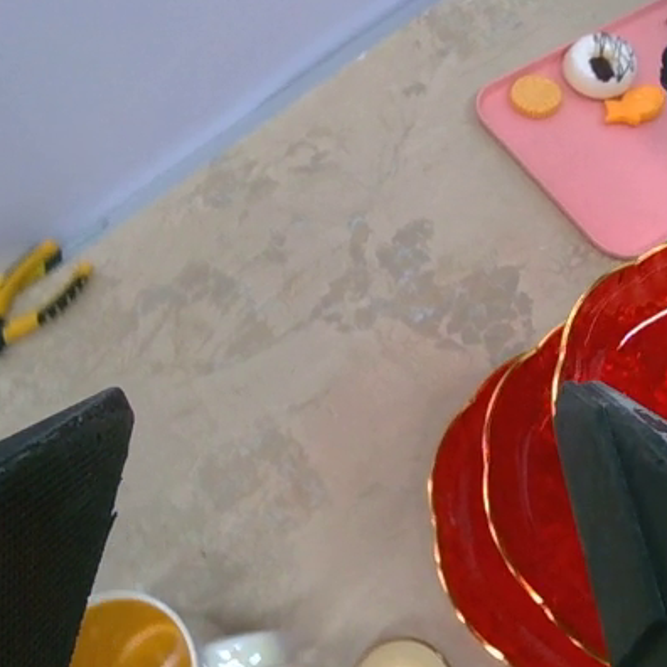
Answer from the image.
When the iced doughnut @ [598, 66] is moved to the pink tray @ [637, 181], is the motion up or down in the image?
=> down
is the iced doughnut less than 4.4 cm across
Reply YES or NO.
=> NO.
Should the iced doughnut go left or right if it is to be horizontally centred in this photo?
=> left
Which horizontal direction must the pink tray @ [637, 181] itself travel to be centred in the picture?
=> left
